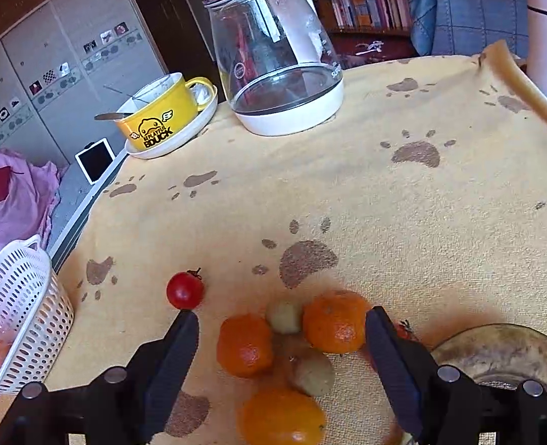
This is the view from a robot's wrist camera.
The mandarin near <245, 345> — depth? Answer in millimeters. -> 162mm
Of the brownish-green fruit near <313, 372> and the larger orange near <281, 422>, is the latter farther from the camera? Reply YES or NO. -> NO
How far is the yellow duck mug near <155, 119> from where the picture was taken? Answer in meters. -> 0.416m
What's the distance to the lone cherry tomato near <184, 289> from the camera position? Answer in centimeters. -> 21.9cm
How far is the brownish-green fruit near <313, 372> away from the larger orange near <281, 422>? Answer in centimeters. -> 3.2cm
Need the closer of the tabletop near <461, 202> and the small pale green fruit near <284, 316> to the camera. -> the small pale green fruit
